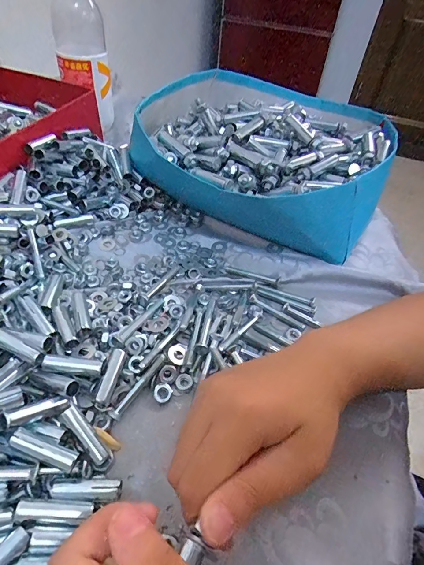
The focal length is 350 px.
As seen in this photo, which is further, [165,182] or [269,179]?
[165,182]

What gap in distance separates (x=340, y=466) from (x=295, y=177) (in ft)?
0.812

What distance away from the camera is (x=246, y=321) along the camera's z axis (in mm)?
312

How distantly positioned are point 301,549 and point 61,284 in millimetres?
262

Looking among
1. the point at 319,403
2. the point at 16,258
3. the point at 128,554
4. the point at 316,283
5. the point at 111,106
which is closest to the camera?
the point at 128,554

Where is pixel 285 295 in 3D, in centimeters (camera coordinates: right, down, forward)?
(7.0, 1.3, 32.8)

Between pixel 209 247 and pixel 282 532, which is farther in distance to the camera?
pixel 209 247

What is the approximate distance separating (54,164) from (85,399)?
254mm

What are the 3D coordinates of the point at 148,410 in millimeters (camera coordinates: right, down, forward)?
(-45, 91, 248)

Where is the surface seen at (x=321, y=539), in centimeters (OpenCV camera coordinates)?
(6.4, 15.1, 20.4)

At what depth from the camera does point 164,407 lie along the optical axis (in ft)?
0.820

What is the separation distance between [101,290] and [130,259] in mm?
51

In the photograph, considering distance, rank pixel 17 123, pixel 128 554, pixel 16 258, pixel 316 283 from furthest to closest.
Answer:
1. pixel 17 123
2. pixel 316 283
3. pixel 16 258
4. pixel 128 554

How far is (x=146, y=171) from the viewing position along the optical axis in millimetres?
393

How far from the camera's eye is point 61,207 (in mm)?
353

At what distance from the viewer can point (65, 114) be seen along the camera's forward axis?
1.321 feet

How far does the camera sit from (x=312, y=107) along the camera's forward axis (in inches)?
19.62

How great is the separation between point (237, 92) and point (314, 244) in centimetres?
29.1

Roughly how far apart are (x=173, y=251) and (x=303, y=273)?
5.24 inches

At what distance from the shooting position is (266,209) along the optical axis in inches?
13.41

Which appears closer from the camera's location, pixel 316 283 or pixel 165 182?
pixel 316 283

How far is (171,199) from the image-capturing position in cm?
40.9

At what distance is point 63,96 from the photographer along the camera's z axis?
449mm
